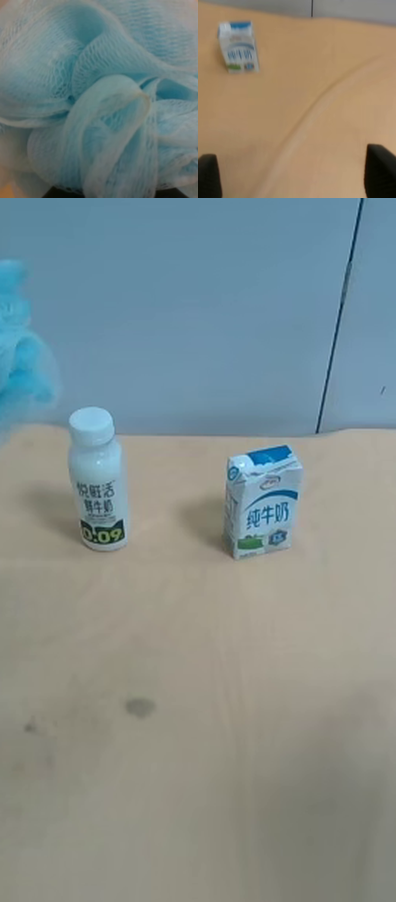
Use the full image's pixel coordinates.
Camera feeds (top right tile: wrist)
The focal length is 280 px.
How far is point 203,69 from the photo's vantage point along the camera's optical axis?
606mm

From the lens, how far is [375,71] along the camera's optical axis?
0.595 metres

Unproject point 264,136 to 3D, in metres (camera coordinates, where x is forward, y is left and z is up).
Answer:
(0.507, 0.057, -0.068)

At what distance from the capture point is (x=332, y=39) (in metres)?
0.657

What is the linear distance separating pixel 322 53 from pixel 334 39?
0.054 meters

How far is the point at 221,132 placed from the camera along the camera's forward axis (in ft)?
1.688

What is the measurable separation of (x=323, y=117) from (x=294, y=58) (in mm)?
165

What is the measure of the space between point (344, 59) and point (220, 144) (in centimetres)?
31.2

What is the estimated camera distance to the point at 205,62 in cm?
61.7

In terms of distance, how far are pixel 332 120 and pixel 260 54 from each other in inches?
8.88

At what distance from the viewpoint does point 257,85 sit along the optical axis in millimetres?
577

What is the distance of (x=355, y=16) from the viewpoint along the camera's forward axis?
696mm

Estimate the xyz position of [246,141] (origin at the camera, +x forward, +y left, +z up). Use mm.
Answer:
(503, 90, -74)

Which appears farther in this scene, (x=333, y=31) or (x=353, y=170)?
(x=333, y=31)

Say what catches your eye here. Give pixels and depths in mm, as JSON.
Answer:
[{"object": "carton", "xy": [238, 47], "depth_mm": 537}]

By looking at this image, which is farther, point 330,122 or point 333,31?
point 333,31

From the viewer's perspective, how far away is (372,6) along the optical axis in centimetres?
67.1
